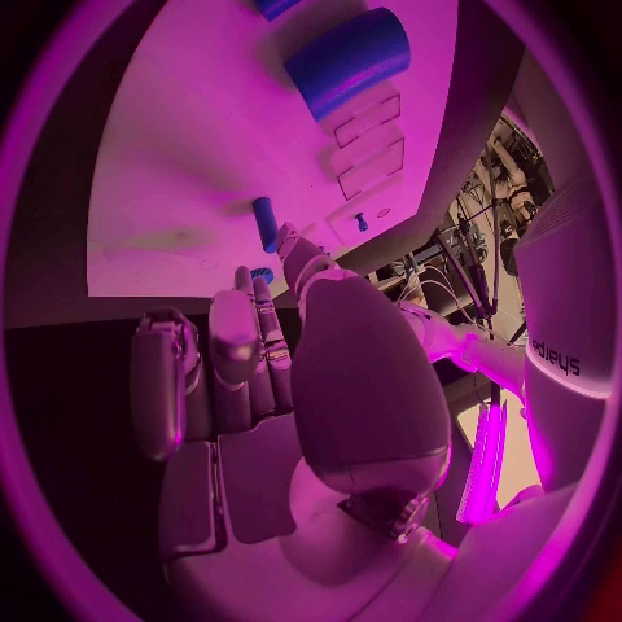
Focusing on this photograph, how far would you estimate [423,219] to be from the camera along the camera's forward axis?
35.1 centimetres

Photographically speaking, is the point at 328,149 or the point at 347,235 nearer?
the point at 328,149

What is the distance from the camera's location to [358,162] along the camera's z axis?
0.412 feet

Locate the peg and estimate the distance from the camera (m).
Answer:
(264, 224), 0.130 m

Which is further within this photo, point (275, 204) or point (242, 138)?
point (275, 204)

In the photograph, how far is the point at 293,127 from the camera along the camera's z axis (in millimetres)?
97

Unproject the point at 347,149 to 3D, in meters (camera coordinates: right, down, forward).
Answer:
(0.033, -0.101, 0.113)

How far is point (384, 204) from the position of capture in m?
0.225

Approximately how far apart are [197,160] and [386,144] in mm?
145

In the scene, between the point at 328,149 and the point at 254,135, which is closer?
the point at 254,135

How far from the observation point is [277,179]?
13.4 centimetres

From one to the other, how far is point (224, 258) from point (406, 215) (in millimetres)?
331

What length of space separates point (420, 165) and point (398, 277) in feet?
5.313

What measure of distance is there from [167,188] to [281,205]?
0.107 m

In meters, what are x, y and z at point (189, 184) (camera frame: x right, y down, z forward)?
(-0.083, -0.072, 0.096)

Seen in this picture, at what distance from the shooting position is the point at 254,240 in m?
0.199

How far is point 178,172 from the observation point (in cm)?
8.4

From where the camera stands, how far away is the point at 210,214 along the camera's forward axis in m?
0.129
